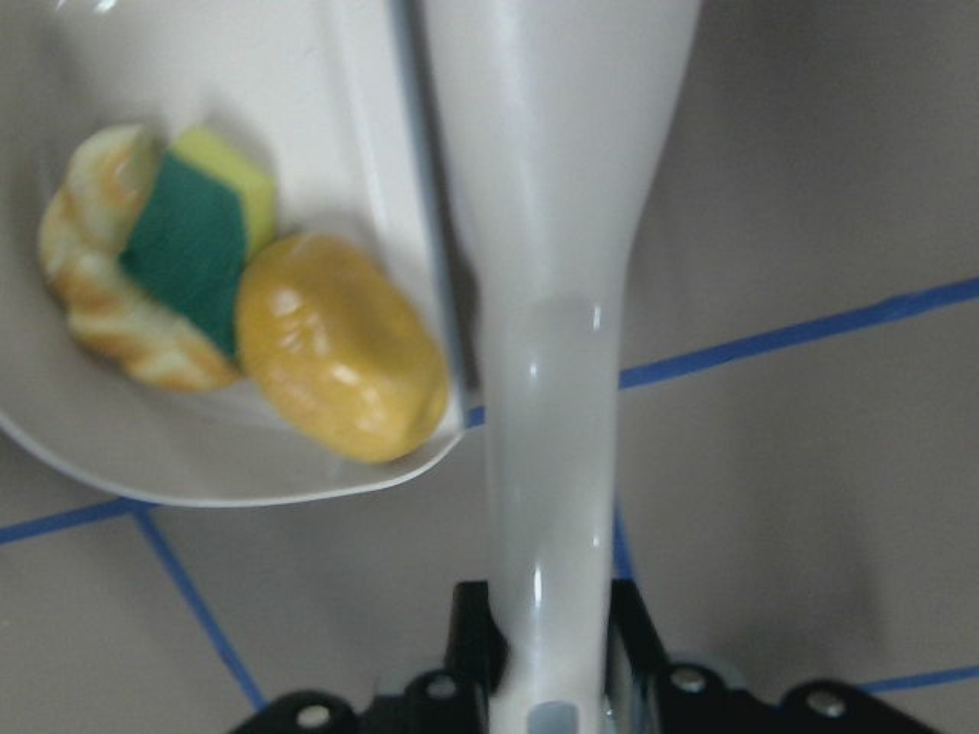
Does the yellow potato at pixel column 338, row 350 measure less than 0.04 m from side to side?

No.

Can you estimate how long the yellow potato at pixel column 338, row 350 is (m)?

Around 0.106 m.

